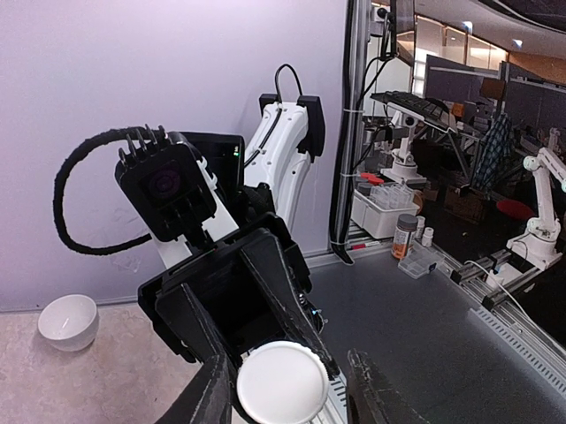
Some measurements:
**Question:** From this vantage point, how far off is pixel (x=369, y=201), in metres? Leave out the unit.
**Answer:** 0.837

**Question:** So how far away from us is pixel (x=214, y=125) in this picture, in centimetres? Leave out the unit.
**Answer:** 57.3

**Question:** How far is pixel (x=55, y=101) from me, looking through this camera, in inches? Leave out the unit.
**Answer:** 17.2

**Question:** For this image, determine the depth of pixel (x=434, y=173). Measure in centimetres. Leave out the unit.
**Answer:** 350.1

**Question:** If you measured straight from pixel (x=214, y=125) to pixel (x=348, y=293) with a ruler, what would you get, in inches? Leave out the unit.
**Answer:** 17.1

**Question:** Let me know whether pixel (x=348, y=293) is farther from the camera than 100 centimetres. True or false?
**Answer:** False.

